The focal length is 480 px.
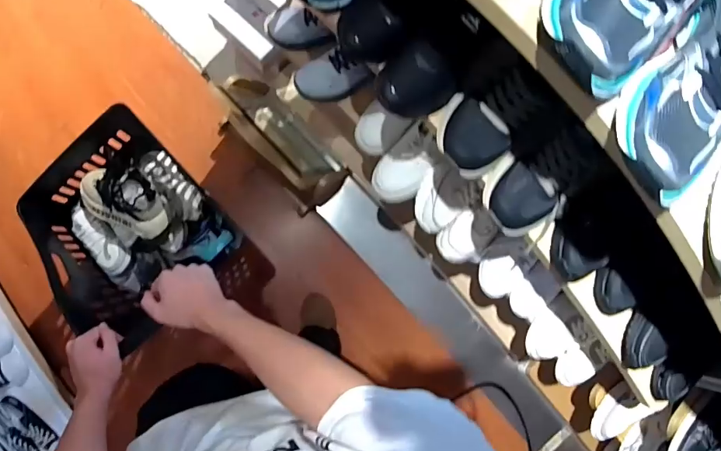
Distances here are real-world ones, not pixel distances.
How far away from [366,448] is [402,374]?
984mm

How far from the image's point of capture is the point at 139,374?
1250 mm

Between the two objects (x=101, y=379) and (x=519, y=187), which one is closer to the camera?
(x=101, y=379)

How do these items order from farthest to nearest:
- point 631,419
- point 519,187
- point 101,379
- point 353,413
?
1. point 631,419
2. point 519,187
3. point 101,379
4. point 353,413

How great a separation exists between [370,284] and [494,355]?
1.412 ft

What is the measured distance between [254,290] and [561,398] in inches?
38.74

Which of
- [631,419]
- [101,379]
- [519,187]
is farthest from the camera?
[631,419]

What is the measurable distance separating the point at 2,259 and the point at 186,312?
106.5cm

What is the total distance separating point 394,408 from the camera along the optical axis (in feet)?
1.28

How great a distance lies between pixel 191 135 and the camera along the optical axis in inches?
50.56

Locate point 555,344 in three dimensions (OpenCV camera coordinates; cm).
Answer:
(41.0, 25.0, 90.6)

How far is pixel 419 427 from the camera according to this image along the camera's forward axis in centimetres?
36.7

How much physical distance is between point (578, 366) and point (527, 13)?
0.79 metres

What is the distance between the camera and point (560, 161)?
0.59 metres

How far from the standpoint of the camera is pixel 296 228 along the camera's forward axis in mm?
1350

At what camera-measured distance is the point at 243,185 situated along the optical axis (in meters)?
1.36

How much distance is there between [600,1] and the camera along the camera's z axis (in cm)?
31.5

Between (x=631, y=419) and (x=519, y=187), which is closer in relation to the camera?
(x=519, y=187)

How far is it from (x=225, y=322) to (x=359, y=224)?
2.793 ft

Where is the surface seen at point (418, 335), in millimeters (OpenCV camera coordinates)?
(173, 309, 1322)

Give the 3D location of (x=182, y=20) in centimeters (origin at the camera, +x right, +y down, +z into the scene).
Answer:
(-53.2, -62.8, 128.8)

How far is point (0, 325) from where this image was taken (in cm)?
87.7
